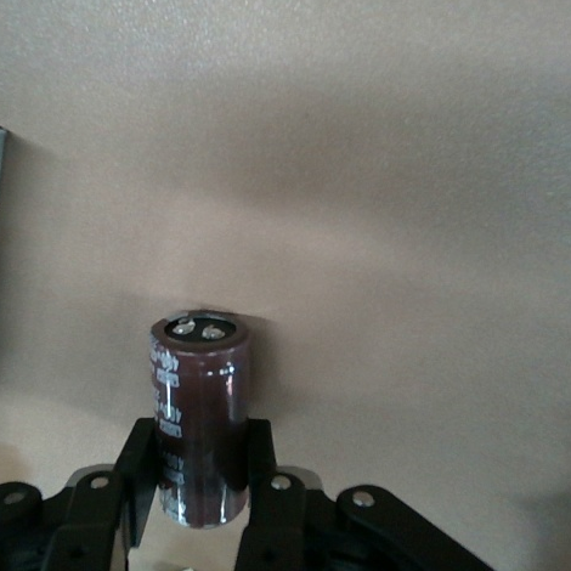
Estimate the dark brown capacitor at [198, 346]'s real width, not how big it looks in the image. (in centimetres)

2.7 centimetres.

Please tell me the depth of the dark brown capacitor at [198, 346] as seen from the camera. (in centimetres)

13.1 centimetres.

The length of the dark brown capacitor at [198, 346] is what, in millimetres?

67 millimetres.

